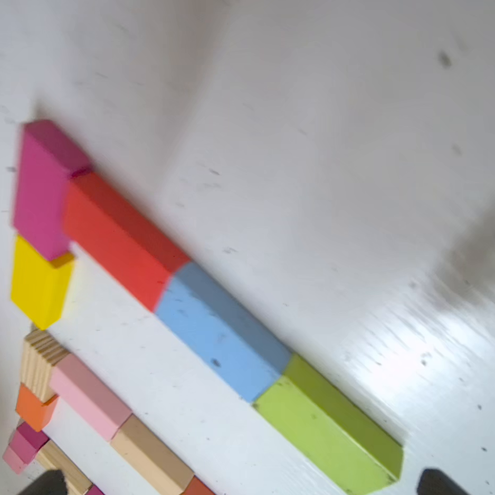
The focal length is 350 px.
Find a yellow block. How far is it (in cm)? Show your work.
Position in the image: (41, 278)
Edges: (12, 278), (66, 291)
Apparent span = sqrt((66 - 12)^2 + (291 - 278)^2) = 56 px
Actual span ≈ 3.2 cm
Distance = focal length * actual span / apparent span = 350 * 3.2 / 56 = 20.0 cm
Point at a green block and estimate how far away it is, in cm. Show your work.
Position in the image: (302, 406)
Edges: (309, 458), (355, 406)
Apparent span = sqrt((355 - 309)^2 + (458 - 406)^2) = 69 px
Actual span ≈ 3.1 cm
Distance = focal length * actual span / apparent span = 350 * 3.1 / 69 = 15.7 cm
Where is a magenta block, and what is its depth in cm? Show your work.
Position in the image: (52, 159)
Edges: (44, 258), (58, 127)
Apparent span = sqrt((58 - 44)^2 + (258 - 127)^2) = 132 px
Actual span ≈ 6.0 cm
Distance = focal length * actual span / apparent span = 350 * 6.0 / 132 = 15.9 cm
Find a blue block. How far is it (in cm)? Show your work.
Position in the image: (221, 331)
Edges: (169, 282), (274, 382)
Apparent span = sqrt((274 - 169)^2 + (382 - 282)^2) = 145 px
Actual span ≈ 5.8 cm
Distance = focal length * actual span / apparent span = 350 * 5.8 / 145 = 14.0 cm
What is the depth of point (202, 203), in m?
0.139
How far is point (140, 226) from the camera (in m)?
0.152
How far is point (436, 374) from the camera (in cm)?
12.6
